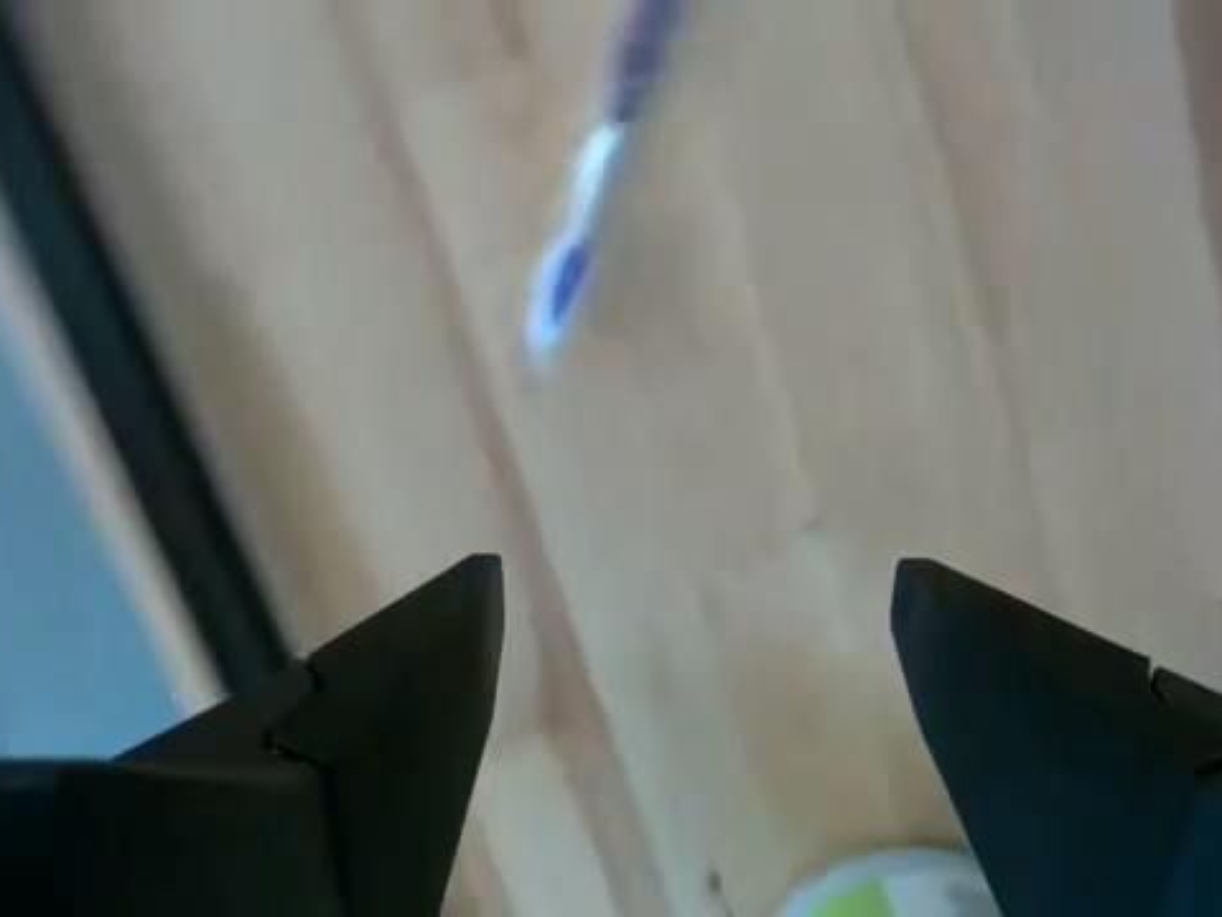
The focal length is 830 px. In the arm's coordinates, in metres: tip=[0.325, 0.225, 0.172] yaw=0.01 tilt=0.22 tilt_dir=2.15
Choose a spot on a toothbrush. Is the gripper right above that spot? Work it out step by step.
Toothbrush: pixel (563, 255)
Going straight down, the gripper lands at: (722, 447)
Offset right in the picture ≈ -0.047 m
Offset up in the picture ≈ 0.058 m
Picture right, in the arm's axes = (cos(yaw), sin(yaw)) = (cos(0.01), sin(0.01)) = (1.000, 0.010)
Picture up, in the arm's axes = (-sin(yaw), cos(yaw)) = (-0.010, 1.000)
Move = offset right × picture right + offset up × picture up = -0.047 × (1.000, 0.010) + 0.058 × (-0.010, 1.000) = (-0.048, 0.058) m
Target = tip + move = (0.325, 0.225) + (-0.048, 0.058) = (0.277, 0.283) m
Length of the move = √((-0.048)² + 0.058²) = 0.075 m
Lined up (within 0.02 m)? 0.075 ≥ 0.02, so no
